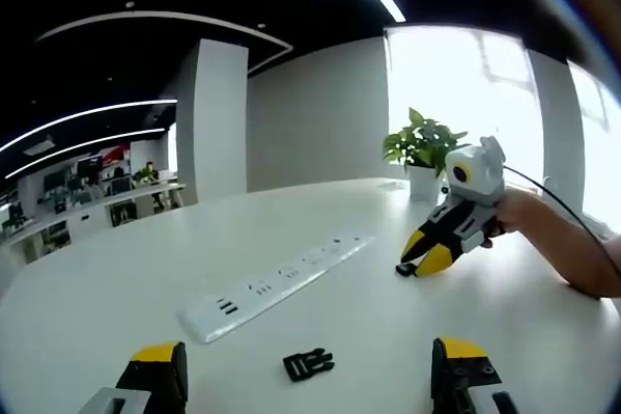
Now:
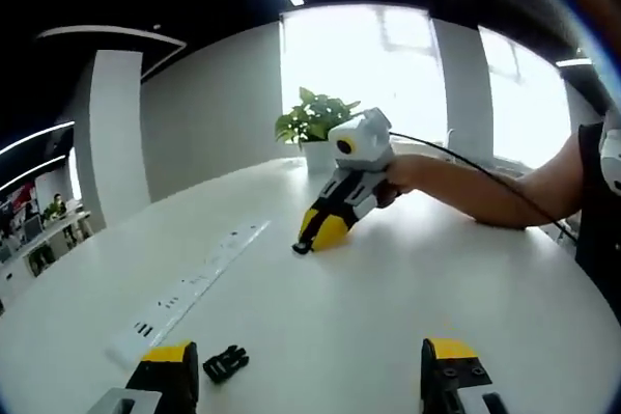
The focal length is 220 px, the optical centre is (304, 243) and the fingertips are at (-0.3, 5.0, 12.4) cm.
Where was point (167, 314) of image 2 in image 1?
[257, 300]
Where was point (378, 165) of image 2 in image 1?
[490, 200]
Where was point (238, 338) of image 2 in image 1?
[327, 340]
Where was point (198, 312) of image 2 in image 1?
[290, 306]
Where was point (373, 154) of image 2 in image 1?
[487, 186]
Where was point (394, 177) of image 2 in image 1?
[502, 216]
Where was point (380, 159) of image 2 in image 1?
[493, 193]
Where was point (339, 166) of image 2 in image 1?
[452, 192]
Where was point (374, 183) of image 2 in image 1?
[485, 218]
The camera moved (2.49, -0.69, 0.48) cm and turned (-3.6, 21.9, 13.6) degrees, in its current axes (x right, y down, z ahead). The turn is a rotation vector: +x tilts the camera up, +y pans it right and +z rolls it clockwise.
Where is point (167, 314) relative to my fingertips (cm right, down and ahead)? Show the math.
Match in image 1: (257, 300)
Lens distortion: too large to triangulate
Depth ≈ 17.6 cm
Right of the camera ≈ -13.4 cm
Down from the camera ≈ 6.9 cm
Offset = (right, down, depth) - fingertips = (-13.4, 6.9, 17.6) - (-0.3, 5.0, 12.4) = (-13.1, 1.9, 5.2) cm
Would the fingertips close on that exact spot? no
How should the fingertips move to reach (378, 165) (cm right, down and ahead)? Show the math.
Match in image 1: (490, 200)
Lens distortion: too large to triangulate
Depth ≈ 26.5 cm
Right of the camera ≈ 9.8 cm
Down from the camera ≈ -10.3 cm
Offset = (right, down, depth) - fingertips = (9.8, -10.3, 26.5) - (-0.3, 5.0, 12.4) = (10.1, -15.3, 14.1) cm
Would the fingertips close on that exact spot? no
